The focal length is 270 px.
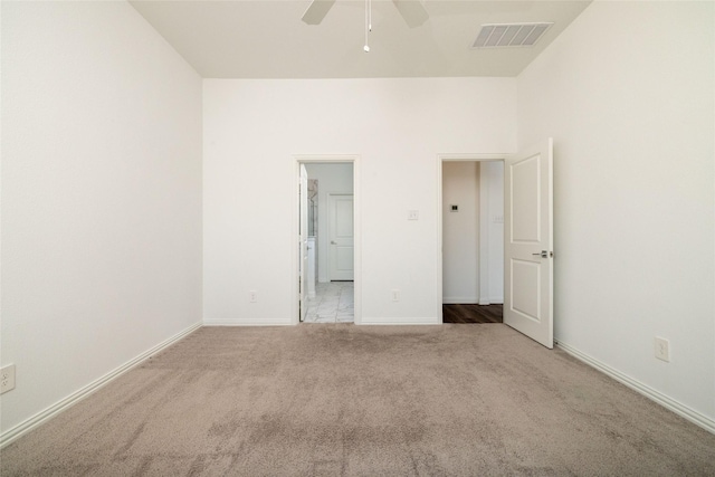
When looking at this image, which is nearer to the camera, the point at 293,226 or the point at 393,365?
the point at 393,365

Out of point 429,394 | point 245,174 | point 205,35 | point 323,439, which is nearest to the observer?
point 323,439

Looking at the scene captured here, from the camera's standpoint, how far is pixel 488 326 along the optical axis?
3068 mm

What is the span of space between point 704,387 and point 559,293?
3.63 ft

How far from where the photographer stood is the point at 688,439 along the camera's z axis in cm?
137

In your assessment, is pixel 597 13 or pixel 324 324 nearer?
pixel 597 13

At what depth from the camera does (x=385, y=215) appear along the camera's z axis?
318 cm

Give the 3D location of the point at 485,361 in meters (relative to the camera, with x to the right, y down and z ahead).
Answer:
(1.04, 1.00, 2.23)

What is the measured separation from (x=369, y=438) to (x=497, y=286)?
3.60 meters

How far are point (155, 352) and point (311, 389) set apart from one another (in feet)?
5.03

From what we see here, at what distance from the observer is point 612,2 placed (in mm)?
1958

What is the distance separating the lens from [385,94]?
3.16 meters

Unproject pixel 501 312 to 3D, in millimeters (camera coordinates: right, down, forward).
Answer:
(1978, 1016, 3766)

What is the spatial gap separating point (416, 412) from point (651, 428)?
1227mm

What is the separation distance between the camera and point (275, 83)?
3.17m

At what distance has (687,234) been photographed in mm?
1545

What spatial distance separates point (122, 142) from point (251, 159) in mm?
1254

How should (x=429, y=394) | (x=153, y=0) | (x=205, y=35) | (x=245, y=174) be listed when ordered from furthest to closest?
(x=245, y=174) > (x=205, y=35) > (x=153, y=0) > (x=429, y=394)

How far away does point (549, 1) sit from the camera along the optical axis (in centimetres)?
209

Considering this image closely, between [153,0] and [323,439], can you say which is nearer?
[323,439]

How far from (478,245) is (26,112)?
184 inches

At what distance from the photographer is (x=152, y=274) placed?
2.35 meters

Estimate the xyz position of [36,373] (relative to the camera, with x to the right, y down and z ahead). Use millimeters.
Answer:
(-1735, 730, 1477)
